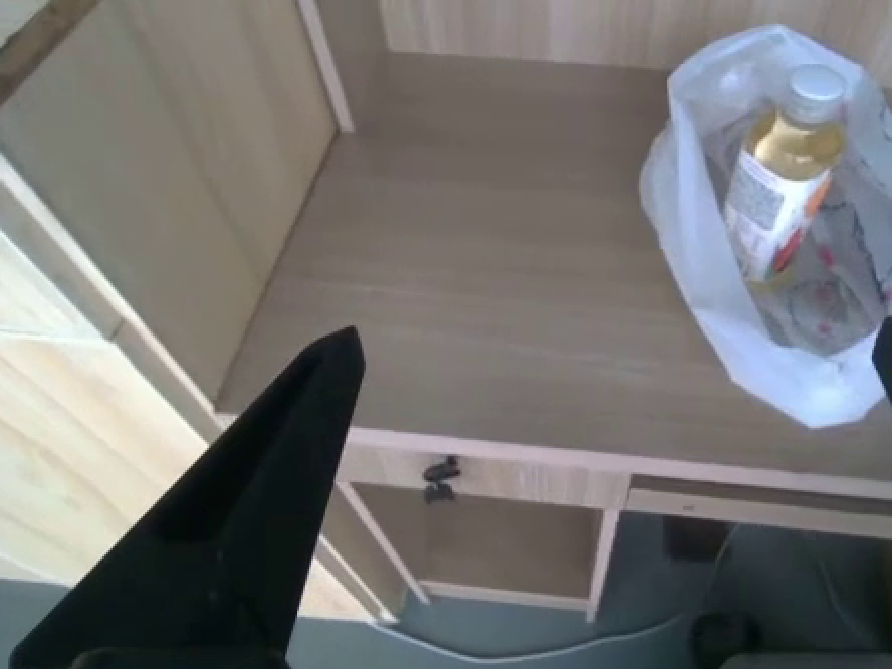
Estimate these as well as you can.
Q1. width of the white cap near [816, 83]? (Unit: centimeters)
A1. 3.4 cm.

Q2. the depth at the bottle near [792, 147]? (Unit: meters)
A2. 0.436 m.

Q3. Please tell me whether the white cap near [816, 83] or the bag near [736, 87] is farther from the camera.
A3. The bag.

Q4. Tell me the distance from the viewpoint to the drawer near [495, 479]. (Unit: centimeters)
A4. 55.1 cm.

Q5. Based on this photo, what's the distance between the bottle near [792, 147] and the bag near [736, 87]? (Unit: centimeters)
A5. 12.0 cm.

